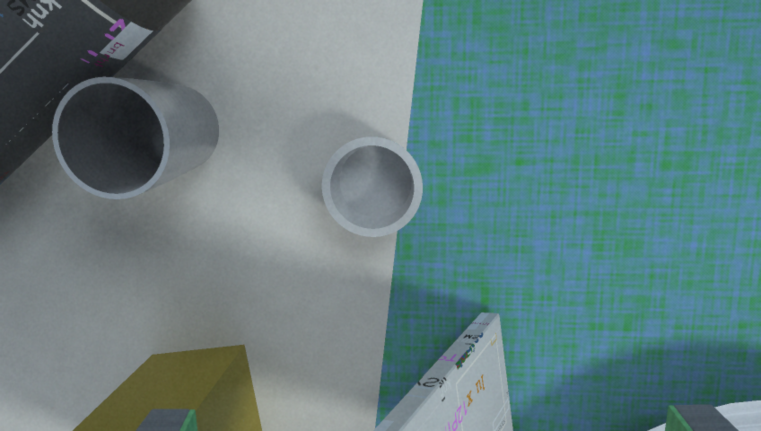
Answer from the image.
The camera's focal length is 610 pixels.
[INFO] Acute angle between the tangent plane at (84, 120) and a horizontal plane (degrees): 88°
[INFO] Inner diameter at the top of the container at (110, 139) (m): 0.030 meters
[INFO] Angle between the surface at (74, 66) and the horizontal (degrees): 63°
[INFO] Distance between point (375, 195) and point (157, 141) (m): 0.077 meters
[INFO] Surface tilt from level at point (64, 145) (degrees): 88°
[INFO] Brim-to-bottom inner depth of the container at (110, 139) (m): 0.042 meters
